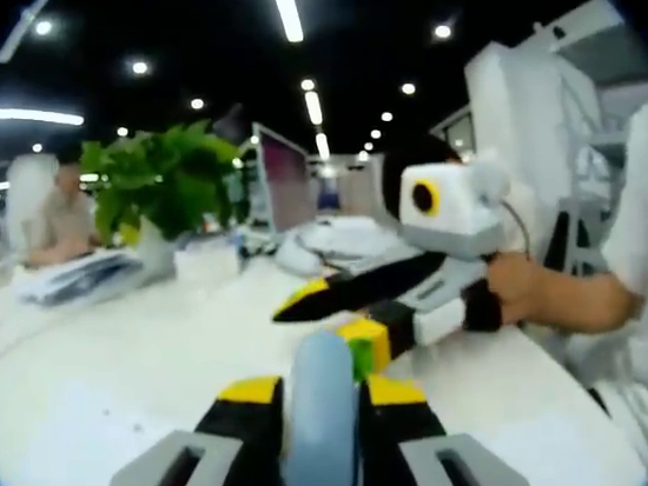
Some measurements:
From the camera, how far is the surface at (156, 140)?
about 324 mm
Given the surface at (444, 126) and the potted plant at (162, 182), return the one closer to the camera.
the potted plant at (162, 182)
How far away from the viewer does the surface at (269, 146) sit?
about 479 mm
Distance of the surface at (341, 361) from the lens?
about 77 mm
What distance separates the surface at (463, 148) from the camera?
about 4062 mm
